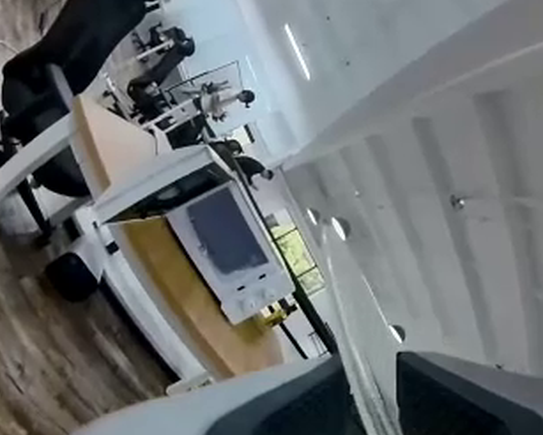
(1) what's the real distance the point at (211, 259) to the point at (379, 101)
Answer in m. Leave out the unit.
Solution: 1.738
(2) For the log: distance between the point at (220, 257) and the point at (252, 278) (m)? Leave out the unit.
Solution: 0.127
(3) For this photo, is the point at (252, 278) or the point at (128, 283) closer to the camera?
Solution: point at (252, 278)
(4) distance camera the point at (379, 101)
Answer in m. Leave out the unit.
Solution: 1.877
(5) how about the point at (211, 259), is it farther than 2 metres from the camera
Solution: No.
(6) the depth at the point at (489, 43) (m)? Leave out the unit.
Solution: 0.770
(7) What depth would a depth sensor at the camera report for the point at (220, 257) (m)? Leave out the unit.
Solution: 0.930
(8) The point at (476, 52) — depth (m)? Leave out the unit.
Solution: 0.856
